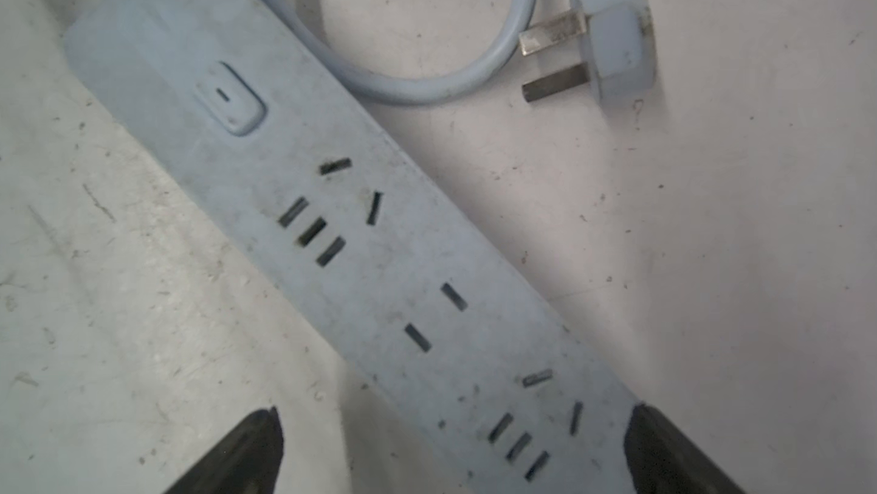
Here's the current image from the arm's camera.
Query: Moving forward 8 cm along where it's aimed, does the hand stay short of the power strip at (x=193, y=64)?
1: Yes
2: No
Result: 2
Query: Moving forward 3 cm along where it's aimed, does the hand stay short of the plug at (x=606, y=21)?
1: No
2: Yes
Result: 2
Query: Where do I need to move, side to side and up and down, to be pointing at the power strip?
1: right by 6 cm and down by 7 cm
2: left by 6 cm and up by 7 cm
3: right by 6 cm and up by 7 cm
4: left by 6 cm and down by 7 cm
Result: 2
Query: do i go right to grab the plug at (x=606, y=21)?
1: No
2: Yes
Result: 2
